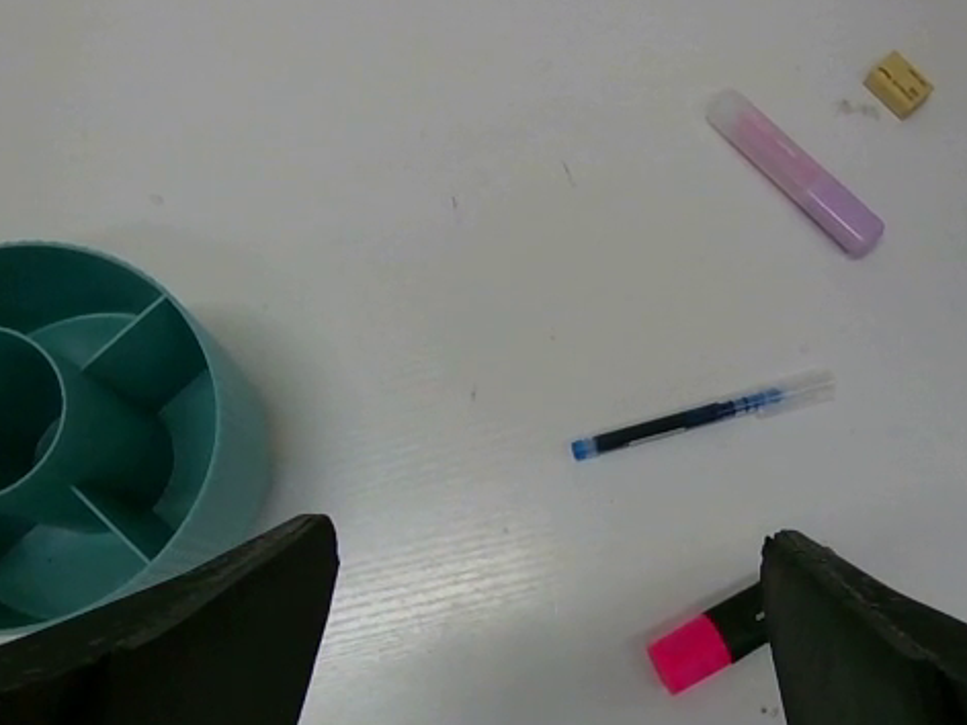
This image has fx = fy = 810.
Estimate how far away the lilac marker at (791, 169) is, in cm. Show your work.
Physical size ≈ 12.4 cm
Edges: (713, 97), (874, 246)
Size in pixels = √((874 - 713)² + (246 - 97)²) = 219 px
Distance = focal length · physical size / size in pixels = 810 · 12.4 / 219 = 45.9 cm
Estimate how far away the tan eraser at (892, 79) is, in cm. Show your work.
Physical size ≈ 3.4 cm
Edges: (876, 63), (918, 105)
Size in pixels = √((918 - 876)² + (105 - 63)²) = 59 px
Distance = focal length · physical size / size in pixels = 810 · 3.4 / 59 = 46.7 cm
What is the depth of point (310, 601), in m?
0.138
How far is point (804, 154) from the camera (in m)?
0.441
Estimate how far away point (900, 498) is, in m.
0.416
